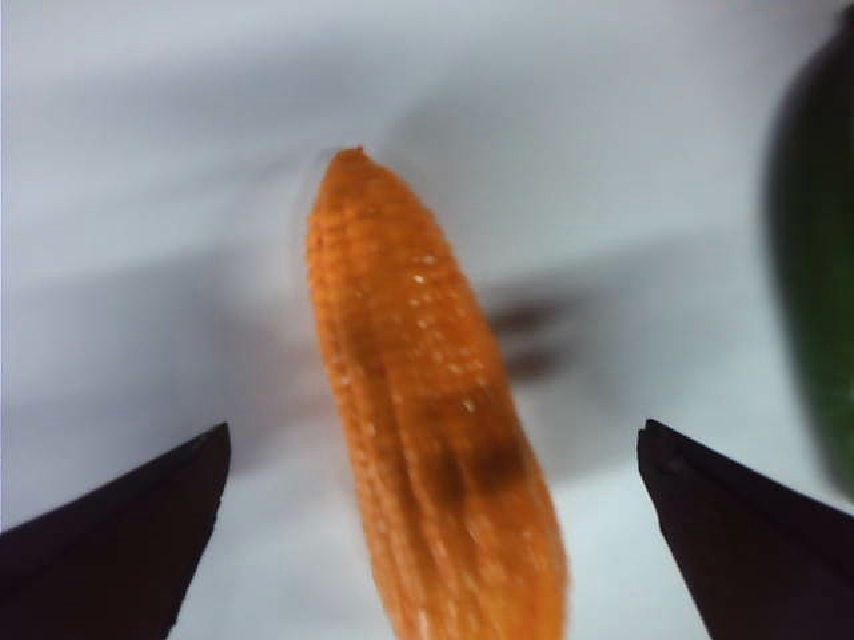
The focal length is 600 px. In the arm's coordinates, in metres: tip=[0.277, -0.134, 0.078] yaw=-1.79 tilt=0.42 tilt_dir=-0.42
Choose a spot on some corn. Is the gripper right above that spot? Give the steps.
Corn: at (414, 400)
Going straight down, the gripper lands at: (436, 443)
Offset right in the picture ~ -0.005 m
Offset up in the picture ~ 0.009 m
Picture right, in the arm's axes = (cos(yaw), sin(yaw)) = (cos(-1.79), sin(-1.79)) = (-0.217, -0.976)
Picture up, in the arm's axes = (-sin(yaw), cos(yaw)) = (0.976, -0.217)
Move = offset right * picture right + offset up * picture up = -0.005 * (-0.217, -0.976) + 0.009 * (0.976, -0.217) = (0.010, 0.003) m
Goal = tip + move = (0.277, -0.134) + (0.010, 0.003) = (0.287, -0.131) m
Length of the move = sqrt(0.010**2 + 0.003**2) = 0.010 m
Lined up (within 0.02 m)? 0.010 < 0.02, so yes
